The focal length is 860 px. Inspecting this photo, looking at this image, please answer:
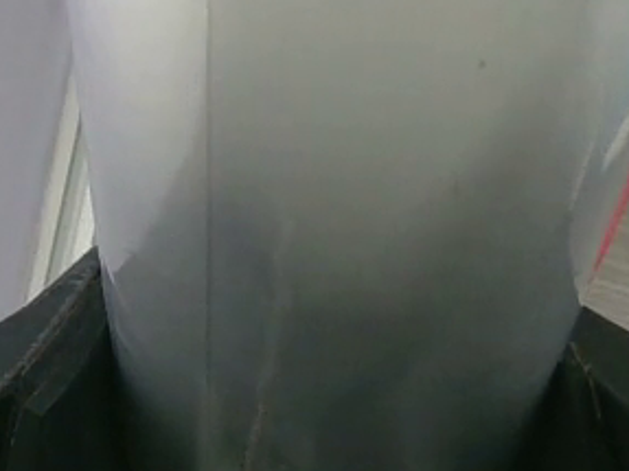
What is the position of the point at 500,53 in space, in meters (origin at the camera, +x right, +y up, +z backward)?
(0.015, 0.015, -0.068)

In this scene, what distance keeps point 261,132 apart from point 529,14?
2.5 centimetres

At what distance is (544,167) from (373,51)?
20mm

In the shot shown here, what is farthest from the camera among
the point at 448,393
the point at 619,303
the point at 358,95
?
the point at 619,303

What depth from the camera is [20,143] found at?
1.425 feet

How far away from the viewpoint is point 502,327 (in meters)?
0.09

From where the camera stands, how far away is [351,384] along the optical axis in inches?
3.52

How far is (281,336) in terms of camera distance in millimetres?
87

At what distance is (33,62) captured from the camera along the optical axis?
42.0 centimetres

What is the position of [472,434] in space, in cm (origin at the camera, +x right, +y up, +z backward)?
(1.8, -2.2, -9.8)

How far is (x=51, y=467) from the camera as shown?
88 mm

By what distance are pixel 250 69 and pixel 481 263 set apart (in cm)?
2.8

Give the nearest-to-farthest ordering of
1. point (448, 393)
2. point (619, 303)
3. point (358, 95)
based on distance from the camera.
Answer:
point (358, 95) → point (448, 393) → point (619, 303)

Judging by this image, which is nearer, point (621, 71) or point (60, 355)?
point (621, 71)

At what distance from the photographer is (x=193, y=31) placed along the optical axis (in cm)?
7.3

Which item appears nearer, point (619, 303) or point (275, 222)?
point (275, 222)

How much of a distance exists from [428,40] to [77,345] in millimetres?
56

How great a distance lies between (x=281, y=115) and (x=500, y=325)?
32mm

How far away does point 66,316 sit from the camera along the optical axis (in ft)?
0.34

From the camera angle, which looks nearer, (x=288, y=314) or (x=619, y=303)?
(x=288, y=314)

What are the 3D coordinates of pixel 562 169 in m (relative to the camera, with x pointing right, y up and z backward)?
(0.023, 0.006, -0.078)

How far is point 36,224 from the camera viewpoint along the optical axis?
46.7 cm

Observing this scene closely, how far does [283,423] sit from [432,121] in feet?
0.13
